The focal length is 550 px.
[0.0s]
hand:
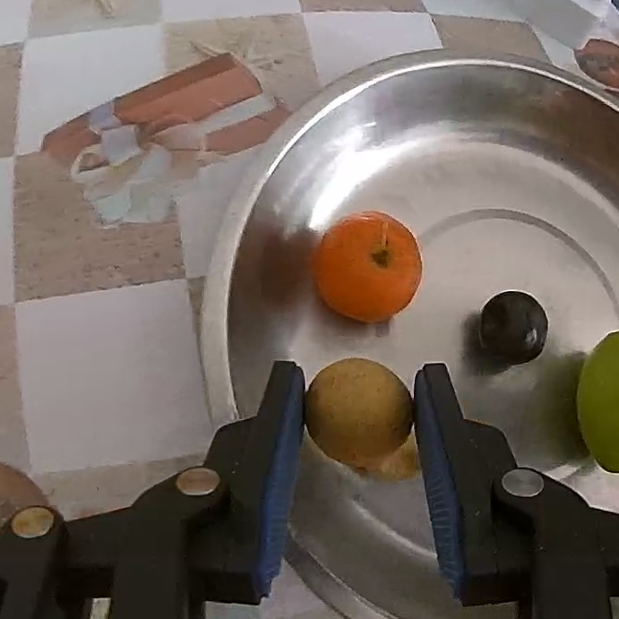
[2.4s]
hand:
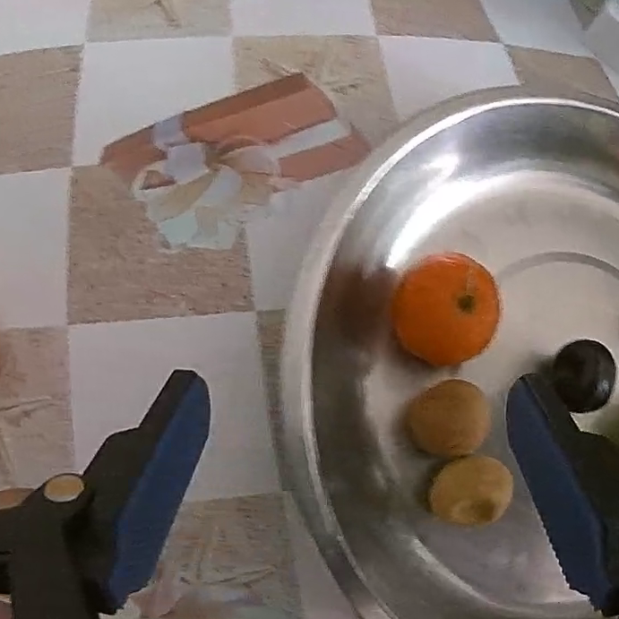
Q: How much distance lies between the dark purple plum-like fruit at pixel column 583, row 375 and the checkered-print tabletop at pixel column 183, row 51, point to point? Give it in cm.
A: 20 cm
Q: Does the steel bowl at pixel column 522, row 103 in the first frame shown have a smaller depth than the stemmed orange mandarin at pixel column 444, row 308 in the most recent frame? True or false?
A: False
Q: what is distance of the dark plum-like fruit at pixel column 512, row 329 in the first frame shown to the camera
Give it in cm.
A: 18 cm
